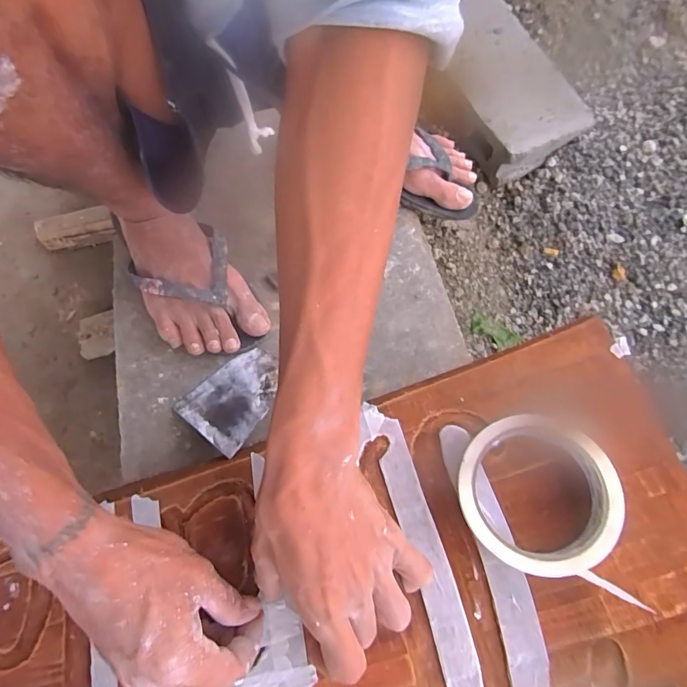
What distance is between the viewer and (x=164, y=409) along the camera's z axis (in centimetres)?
42.3

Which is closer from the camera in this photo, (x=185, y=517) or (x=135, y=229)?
(x=185, y=517)

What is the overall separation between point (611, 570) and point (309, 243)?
278 mm

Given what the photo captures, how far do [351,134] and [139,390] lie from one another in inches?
13.65

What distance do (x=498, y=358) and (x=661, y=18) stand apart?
1.13m

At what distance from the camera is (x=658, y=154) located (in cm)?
84.2

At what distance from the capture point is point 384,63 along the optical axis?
0.18 m

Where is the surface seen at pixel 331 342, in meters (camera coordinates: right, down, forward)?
(-0.006, 0.000, 0.226)

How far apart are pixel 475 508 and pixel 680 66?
1.12 m

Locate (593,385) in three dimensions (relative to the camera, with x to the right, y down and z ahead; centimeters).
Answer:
(18.4, 3.1, 31.7)

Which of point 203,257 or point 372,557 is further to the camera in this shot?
point 203,257

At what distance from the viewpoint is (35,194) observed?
109.4 centimetres

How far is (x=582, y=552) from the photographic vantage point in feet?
0.86

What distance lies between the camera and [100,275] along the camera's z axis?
0.98m

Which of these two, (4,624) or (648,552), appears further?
(4,624)

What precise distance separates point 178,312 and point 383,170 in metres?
0.30

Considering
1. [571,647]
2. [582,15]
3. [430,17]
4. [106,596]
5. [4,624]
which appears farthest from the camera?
[582,15]

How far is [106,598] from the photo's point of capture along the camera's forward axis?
0.767 ft

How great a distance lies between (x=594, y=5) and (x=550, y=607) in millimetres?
1298

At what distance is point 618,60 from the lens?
959 mm

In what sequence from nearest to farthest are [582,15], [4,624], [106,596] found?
[106,596], [4,624], [582,15]

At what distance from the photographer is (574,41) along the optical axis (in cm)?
97.7

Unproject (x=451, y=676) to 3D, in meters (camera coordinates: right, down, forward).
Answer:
(0.068, 0.211, 0.273)
